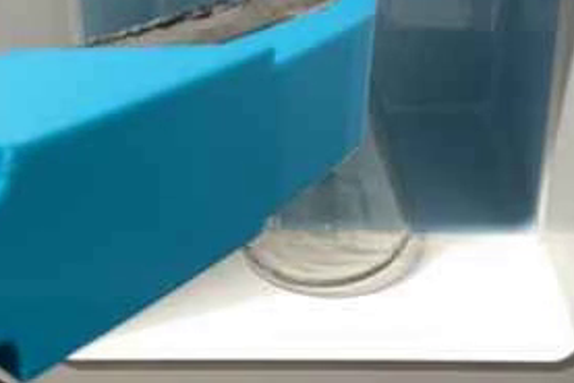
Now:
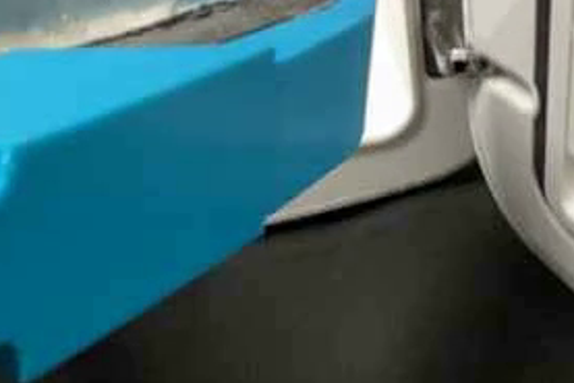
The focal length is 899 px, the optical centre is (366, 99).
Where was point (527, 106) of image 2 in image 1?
out of view
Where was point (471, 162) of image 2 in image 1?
out of view
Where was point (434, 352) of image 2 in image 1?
out of view
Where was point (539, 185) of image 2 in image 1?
out of view
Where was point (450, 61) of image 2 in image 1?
out of view
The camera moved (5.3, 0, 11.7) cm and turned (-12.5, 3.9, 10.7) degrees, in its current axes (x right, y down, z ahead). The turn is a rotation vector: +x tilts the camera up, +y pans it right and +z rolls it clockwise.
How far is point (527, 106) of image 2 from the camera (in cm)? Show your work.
Match in image 1: out of view, so can't triangulate
Estimated depth ~ 20.5 cm
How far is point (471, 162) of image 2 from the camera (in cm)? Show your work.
Match in image 1: out of view, so can't triangulate
Estimated depth ~ 26.7 cm
